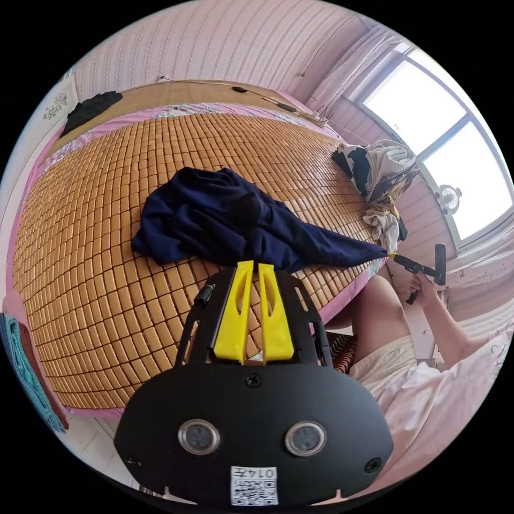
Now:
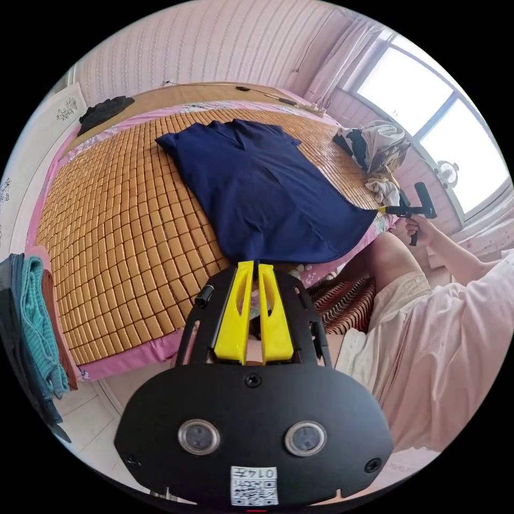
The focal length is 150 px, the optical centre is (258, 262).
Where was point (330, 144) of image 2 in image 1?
[328, 162]
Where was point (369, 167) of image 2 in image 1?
[370, 194]
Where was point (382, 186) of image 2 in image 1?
[381, 220]
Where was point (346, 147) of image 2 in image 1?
[345, 167]
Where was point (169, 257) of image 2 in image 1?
[117, 334]
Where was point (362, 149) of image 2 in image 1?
[364, 171]
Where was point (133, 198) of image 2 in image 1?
[82, 248]
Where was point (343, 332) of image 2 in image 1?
hidden
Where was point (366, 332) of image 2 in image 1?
hidden
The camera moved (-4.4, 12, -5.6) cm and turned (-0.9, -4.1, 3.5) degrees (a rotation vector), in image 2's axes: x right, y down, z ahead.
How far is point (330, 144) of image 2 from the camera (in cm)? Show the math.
Same point in image 1: (328, 162)
Lens distortion: too large to triangulate
Depth by eye ~ 53.2 cm
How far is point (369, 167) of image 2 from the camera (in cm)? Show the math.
Same point in image 1: (370, 194)
Lens distortion: too large to triangulate
Depth by eye ~ 47.7 cm
